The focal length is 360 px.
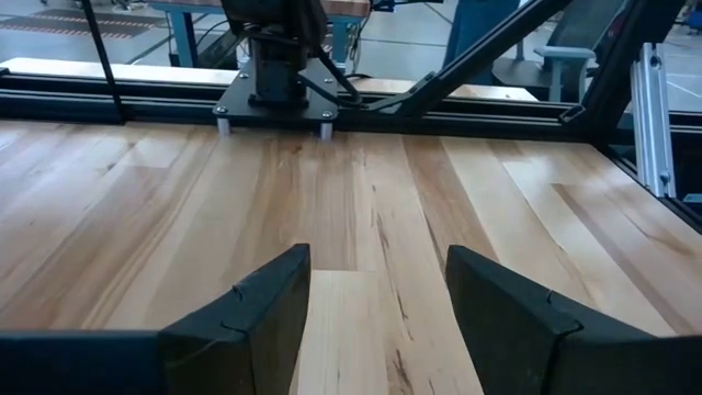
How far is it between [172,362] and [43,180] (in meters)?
0.36

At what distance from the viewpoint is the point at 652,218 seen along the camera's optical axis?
30.9 centimetres

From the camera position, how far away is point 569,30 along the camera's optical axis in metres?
1.76

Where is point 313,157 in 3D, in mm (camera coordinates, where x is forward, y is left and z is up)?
(355, 40, 43)

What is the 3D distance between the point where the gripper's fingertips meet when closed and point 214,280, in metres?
0.15

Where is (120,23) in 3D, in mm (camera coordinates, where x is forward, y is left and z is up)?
(3398, 2259, 1713)

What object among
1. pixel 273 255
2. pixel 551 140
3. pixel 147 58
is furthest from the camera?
pixel 147 58

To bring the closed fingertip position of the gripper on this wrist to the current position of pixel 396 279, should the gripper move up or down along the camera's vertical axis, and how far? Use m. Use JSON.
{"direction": "down", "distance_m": 0.033}

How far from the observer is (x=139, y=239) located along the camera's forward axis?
0.25 m

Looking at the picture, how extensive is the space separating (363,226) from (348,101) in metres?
0.18

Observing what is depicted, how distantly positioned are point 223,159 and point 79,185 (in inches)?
4.60

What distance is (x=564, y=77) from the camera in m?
1.85

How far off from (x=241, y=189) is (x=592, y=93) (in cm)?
39.5

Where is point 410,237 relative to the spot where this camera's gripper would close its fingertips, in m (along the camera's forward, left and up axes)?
(0.160, -0.033, -0.009)

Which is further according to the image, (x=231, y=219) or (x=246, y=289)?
(x=231, y=219)

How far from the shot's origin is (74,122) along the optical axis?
381mm

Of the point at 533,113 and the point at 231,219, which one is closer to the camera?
the point at 231,219

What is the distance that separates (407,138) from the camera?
1.323ft

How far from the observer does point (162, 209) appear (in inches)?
10.89

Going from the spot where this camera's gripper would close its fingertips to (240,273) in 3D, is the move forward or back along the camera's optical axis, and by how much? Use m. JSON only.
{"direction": "forward", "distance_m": 0.120}

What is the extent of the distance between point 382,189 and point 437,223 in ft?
0.20

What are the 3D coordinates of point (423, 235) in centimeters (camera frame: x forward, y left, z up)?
(27.2, -5.4, -2.6)

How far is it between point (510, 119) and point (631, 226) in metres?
0.18

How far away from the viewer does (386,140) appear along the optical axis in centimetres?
39.4

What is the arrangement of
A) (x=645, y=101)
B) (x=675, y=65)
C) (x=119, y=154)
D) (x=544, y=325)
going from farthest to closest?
(x=675, y=65) → (x=645, y=101) → (x=119, y=154) → (x=544, y=325)

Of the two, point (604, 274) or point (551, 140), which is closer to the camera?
point (604, 274)

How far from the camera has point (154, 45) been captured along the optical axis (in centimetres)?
288.1
